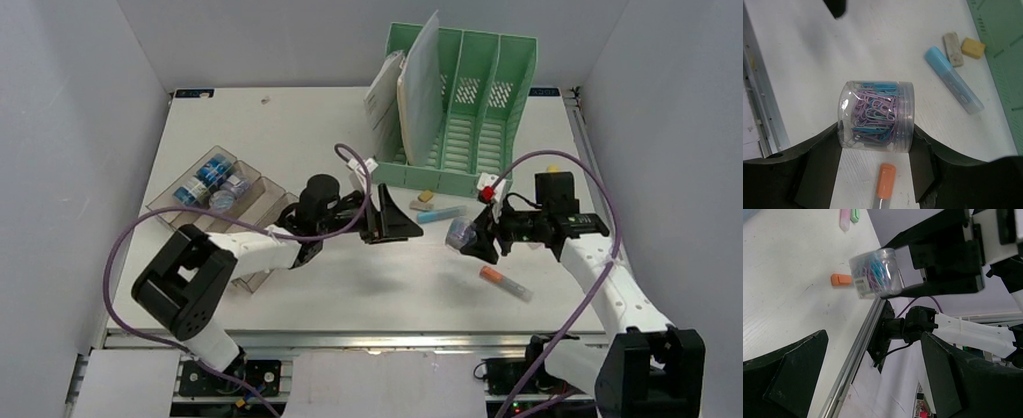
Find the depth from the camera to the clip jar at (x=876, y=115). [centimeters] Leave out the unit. 11.4
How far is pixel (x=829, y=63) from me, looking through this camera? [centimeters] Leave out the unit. 28.5
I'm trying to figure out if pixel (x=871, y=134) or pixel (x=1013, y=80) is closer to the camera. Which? pixel (x=871, y=134)
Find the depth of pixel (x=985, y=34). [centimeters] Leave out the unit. 25.7
